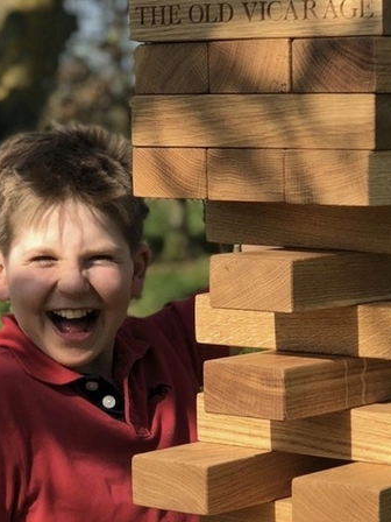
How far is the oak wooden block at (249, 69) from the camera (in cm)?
227.3
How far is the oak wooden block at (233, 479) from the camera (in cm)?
237.7
